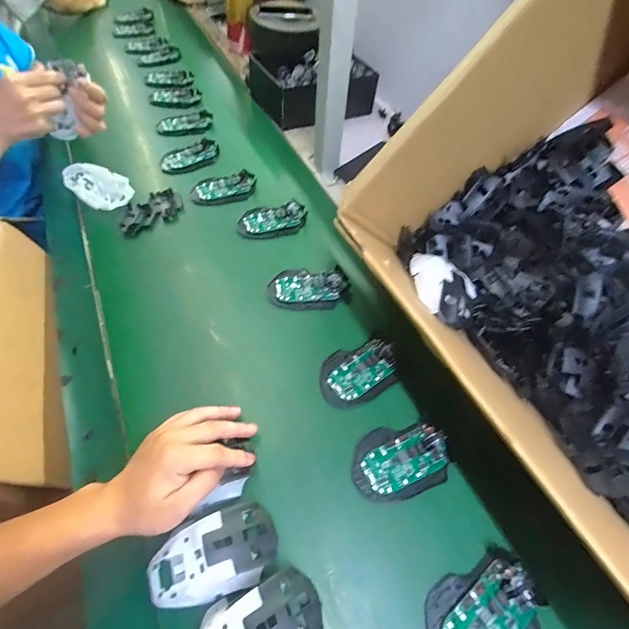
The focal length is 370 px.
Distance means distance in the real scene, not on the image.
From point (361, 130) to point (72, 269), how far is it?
25.29 inches

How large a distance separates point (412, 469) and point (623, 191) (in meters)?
0.390

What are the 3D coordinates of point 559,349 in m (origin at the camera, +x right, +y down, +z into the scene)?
(0.255, 0.036, 0.386)

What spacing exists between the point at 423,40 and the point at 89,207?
0.711 metres

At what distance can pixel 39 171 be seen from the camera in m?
0.678

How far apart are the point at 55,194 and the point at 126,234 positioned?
20.7cm

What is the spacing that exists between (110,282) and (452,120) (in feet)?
1.670

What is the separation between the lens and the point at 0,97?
445mm

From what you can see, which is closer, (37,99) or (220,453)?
(220,453)

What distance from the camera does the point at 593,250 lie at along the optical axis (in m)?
0.417

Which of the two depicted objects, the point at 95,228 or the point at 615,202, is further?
the point at 95,228

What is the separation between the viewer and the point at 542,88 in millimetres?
408

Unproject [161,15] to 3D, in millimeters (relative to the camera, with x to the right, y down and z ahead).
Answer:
(-431, -844, 1048)

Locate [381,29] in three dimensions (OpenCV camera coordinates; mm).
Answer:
(128, -547, 714)

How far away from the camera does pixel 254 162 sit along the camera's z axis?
28.22 inches

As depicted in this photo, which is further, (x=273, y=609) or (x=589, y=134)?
(x=589, y=134)

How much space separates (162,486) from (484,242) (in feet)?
1.471

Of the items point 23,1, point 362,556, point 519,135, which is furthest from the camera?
point 23,1

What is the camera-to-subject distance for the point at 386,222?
47.4 cm

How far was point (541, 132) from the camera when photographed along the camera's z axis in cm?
46.8

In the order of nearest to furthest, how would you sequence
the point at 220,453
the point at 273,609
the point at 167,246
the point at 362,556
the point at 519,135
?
the point at 273,609 < the point at 220,453 < the point at 362,556 < the point at 519,135 < the point at 167,246

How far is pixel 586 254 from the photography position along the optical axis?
0.420 metres

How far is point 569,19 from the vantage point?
1.143ft
